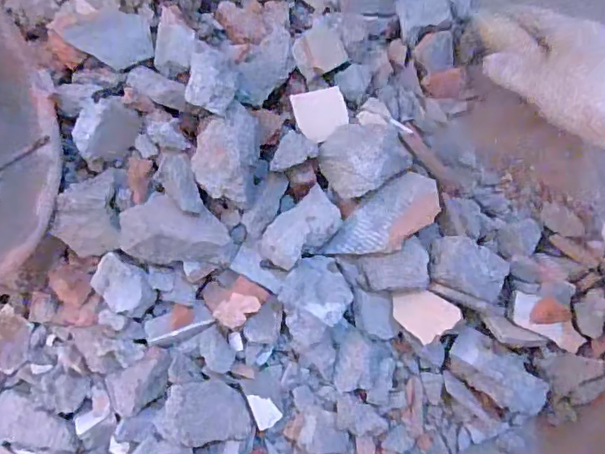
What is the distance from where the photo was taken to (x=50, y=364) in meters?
0.461

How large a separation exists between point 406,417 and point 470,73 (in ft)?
1.091

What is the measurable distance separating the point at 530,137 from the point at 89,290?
434 millimetres

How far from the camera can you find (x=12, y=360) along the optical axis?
1.537ft

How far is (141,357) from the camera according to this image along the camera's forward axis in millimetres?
443

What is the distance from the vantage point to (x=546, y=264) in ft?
1.570

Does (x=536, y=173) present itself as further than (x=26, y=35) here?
Yes

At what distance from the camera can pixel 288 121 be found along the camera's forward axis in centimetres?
47.0

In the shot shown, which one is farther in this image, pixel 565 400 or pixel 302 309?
pixel 565 400

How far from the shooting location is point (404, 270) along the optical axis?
45.9 cm

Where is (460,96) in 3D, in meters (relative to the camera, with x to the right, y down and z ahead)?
(0.156, -0.129, 0.527)

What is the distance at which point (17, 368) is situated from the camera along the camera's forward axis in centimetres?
46.6

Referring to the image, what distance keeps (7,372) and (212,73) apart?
31.4 centimetres

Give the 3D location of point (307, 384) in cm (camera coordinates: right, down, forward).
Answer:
(0.5, 14.2, 47.9)

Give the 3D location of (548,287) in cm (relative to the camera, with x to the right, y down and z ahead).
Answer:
(21.7, 5.4, 47.0)

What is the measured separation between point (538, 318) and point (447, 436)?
0.436ft

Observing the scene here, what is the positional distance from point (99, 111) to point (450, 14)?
333mm

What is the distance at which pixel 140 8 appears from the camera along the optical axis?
44.8 centimetres

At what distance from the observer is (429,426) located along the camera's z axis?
1.570 feet

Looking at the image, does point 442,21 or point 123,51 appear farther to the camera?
point 442,21

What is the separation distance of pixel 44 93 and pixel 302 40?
0.215 meters
